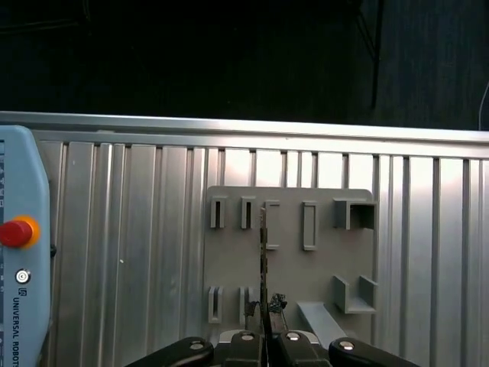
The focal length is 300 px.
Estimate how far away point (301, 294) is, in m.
0.373
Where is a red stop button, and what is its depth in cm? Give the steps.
Pixel: (16, 232)
Edge pixels: (16, 220), (16, 247)
Size in pixels = 247 - 220 = 27 px
Actual size ~ 2.9 cm
Distance from the camera = focal length * actual size / size in pixels = 300 * 2.9 / 27 = 32.2 cm
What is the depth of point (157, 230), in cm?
37.8
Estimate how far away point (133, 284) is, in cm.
37.6
